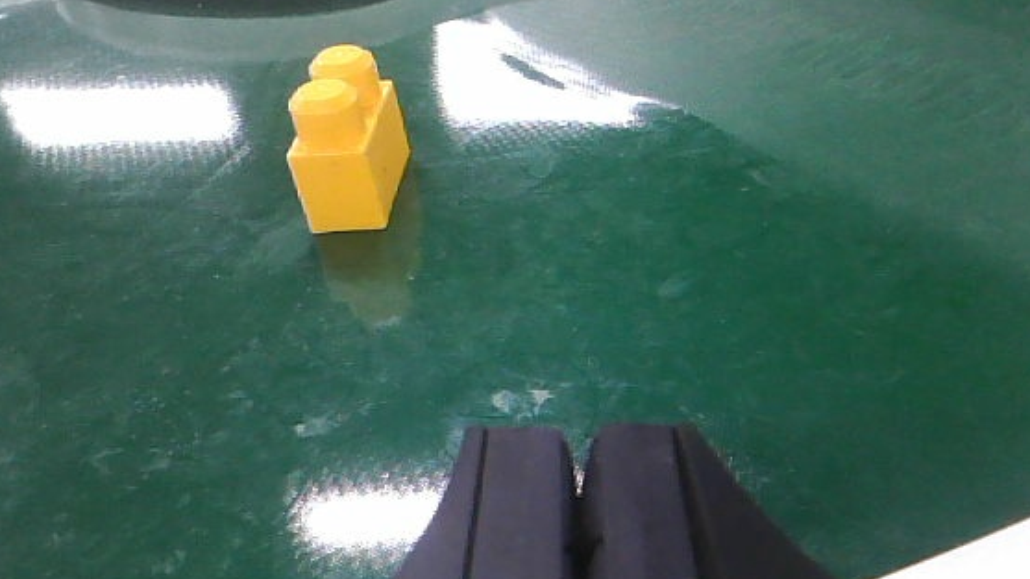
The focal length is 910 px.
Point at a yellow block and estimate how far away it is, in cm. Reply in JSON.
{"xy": [350, 148], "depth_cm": 34.8}
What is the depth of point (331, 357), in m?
0.310
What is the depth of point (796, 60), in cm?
45.2
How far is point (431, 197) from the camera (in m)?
0.380
